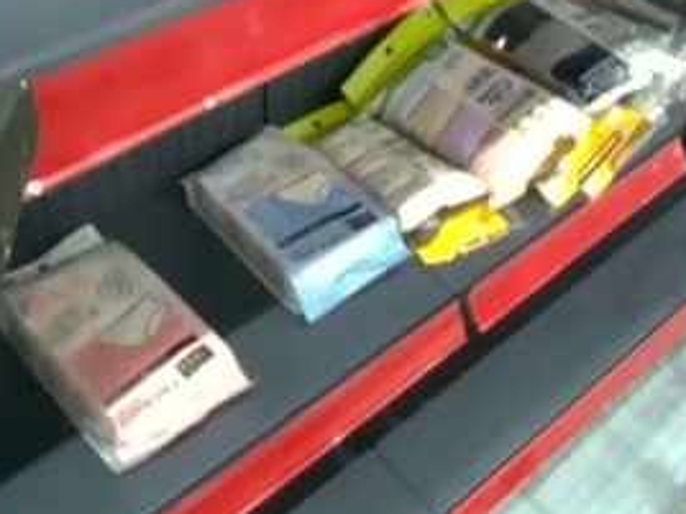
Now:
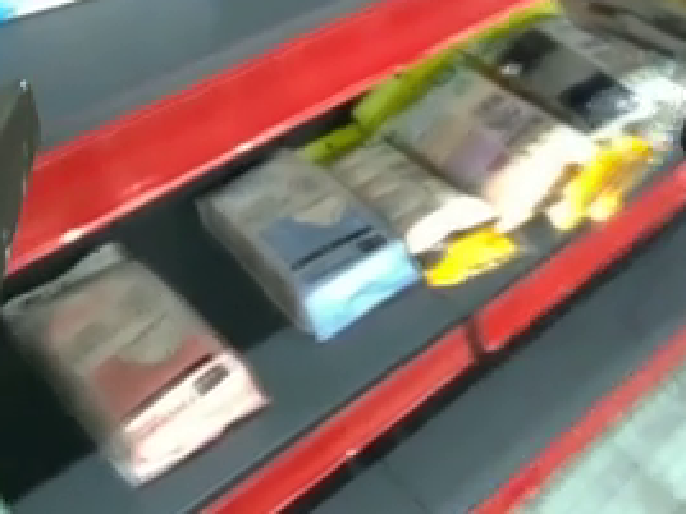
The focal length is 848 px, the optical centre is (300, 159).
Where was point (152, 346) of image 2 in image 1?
[133, 328]
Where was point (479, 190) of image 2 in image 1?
[471, 165]
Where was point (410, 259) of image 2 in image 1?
[402, 236]
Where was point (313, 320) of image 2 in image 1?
[301, 300]
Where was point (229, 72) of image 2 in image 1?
[204, 15]
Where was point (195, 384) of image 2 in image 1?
[179, 366]
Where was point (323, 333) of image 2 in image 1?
[312, 313]
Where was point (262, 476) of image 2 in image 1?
[249, 460]
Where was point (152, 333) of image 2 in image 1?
[133, 315]
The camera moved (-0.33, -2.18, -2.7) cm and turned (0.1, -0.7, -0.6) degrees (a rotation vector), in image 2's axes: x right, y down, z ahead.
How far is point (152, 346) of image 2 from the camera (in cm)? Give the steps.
Same point in image 1: (133, 328)
Lens distortion: small
Corrected for the turn = (133, 328) rotated by (-0.1, 0.7, 0.6) degrees = (142, 327)
Disparity in y = 327 - 346 = -19 px
Pixels from centre = 327 - 159 = 168 px
Depth = (focal length · move down - pixels from centre · move ahead) / disparity = (848 · (-2.18) - 168 · (-2.7)) / (-19) = (-1848.64 - (-453.6)) / (-19) = -1395.04 / (-19) = 73.4 cm
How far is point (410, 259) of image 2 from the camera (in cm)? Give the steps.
Same point in image 1: (402, 236)
Lens distortion: small
Corrected for the turn = (402, 236) rotated by (-0.1, 0.7, 0.6) degrees = (412, 239)
Disparity in y = 239 - 259 = -20 px
Pixels from centre = 239 - 159 = 80 px
Depth = (focal length · move down - pixels from centre · move ahead) / disparity = (848 · (-2.18) - 80 · (-2.7)) / (-20) = (-1848.64 - (-216)) / (-20) = -1632.64 / (-20) = 81.6 cm
